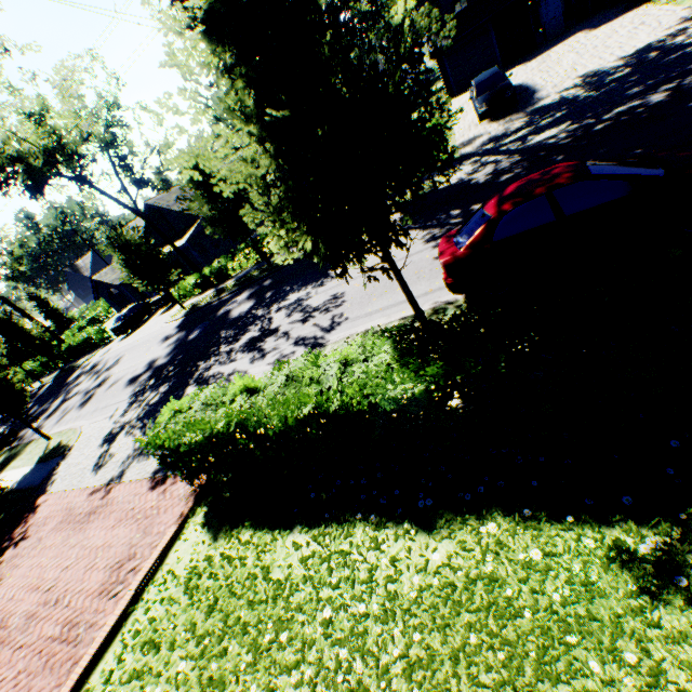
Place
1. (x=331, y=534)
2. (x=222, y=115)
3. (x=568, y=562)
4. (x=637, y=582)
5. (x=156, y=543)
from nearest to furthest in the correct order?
(x=637, y=582), (x=568, y=562), (x=222, y=115), (x=331, y=534), (x=156, y=543)

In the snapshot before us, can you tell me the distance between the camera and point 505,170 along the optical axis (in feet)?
40.7

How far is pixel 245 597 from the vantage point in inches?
180

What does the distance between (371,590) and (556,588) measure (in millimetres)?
1874

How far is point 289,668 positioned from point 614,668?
9.70 feet

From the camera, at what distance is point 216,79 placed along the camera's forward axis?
4574mm

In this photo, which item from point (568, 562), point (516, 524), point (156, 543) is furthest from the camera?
point (156, 543)

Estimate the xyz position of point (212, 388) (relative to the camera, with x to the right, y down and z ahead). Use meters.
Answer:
(-2.59, 0.83, 6.72)

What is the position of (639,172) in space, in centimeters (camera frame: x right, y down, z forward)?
(465, -275, 548)

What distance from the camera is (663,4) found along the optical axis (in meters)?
16.3

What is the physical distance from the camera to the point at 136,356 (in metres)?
21.2

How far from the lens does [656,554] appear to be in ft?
9.80

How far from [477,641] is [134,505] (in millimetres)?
8217

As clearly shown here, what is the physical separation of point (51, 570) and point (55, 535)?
161cm

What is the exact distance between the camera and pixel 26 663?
5.69 m

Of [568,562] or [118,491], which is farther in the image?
[118,491]

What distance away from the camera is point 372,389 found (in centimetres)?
439

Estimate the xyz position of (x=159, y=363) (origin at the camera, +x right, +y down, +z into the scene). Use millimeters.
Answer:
(-9189, 879, 17047)

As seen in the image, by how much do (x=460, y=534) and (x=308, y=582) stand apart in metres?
2.01

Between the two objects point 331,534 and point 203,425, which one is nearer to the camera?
point 331,534

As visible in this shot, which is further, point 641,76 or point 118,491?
point 641,76

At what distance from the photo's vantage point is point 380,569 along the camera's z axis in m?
3.98

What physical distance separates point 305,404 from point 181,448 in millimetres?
2836
